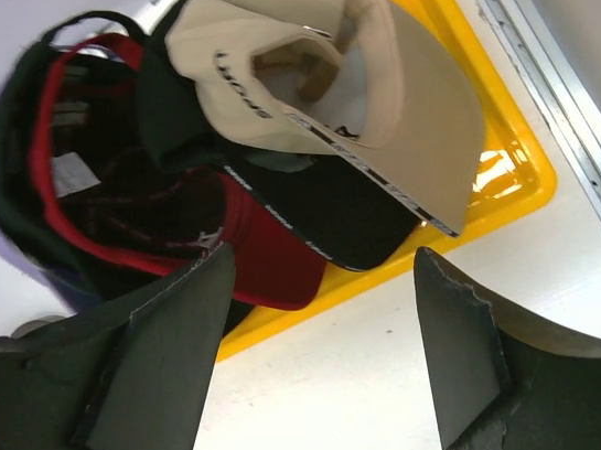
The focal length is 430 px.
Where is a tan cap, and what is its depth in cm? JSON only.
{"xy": [304, 63], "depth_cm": 34.0}
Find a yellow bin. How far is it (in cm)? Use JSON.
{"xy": [515, 180], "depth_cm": 33.7}
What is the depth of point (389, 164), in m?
0.244
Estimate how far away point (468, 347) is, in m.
0.092
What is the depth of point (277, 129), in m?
0.241
